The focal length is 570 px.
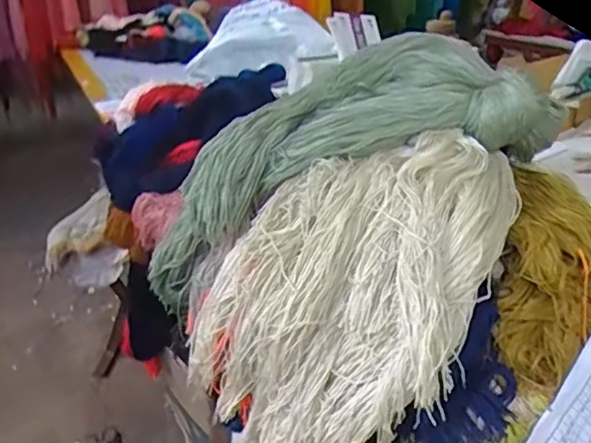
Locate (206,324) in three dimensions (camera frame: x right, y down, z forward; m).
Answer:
(-0.075, 0.088, 0.483)

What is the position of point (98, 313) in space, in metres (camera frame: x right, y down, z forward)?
(-0.598, 0.278, 1.723)

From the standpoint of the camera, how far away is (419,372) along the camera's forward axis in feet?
1.32

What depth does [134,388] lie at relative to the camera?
1.48 meters

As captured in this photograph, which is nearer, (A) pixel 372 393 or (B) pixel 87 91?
(A) pixel 372 393

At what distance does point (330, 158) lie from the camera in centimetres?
49.0

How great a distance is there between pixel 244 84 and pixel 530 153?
71.1 centimetres

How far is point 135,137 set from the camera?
111.3 cm

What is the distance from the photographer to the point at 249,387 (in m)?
0.48

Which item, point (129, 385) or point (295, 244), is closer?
point (295, 244)

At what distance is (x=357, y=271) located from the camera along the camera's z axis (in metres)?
0.45

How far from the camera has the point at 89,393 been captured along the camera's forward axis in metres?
1.50

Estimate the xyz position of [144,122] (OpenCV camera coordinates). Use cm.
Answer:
(-30.1, -19.7, 113.5)

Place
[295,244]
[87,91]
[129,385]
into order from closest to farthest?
[295,244] → [129,385] → [87,91]

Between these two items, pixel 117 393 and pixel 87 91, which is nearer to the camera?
pixel 117 393

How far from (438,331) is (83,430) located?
133.0 cm

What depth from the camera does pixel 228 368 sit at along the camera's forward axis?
47.8cm

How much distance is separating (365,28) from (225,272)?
30.74 inches

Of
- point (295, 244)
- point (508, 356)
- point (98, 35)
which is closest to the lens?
point (508, 356)

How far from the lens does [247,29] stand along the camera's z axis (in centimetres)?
165.9

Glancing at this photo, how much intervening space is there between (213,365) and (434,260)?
20.4cm

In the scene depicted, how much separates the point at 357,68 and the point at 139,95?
769mm

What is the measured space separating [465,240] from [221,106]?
748mm
